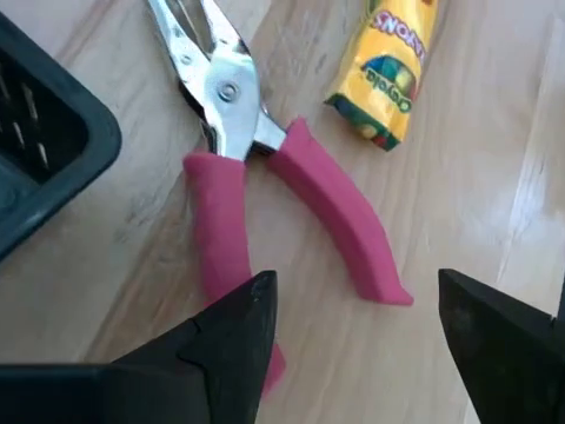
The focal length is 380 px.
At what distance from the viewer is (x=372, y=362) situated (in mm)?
120

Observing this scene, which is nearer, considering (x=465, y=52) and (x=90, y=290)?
(x=90, y=290)

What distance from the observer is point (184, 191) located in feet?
0.364

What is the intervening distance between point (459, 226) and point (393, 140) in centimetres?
4.5

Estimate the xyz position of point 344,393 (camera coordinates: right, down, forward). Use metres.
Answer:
(0.019, 0.056, 0.115)

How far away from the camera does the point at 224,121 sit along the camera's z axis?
105 millimetres

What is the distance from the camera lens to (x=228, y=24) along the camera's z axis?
0.365 feet

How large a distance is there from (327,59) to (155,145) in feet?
0.217

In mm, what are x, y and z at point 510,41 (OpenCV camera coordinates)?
(107, -80, 168)

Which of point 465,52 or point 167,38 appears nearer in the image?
point 167,38

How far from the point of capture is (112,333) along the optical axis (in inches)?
3.92

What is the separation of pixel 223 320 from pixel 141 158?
0.185 ft

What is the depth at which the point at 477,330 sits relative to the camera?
0.260 ft

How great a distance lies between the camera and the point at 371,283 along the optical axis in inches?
4.58

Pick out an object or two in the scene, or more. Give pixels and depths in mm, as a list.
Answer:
- pink-handled pliers (323,191): 111 mm

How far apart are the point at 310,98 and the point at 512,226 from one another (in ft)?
0.326

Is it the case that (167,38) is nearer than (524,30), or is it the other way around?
(167,38)

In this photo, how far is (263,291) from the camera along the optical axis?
0.298 ft
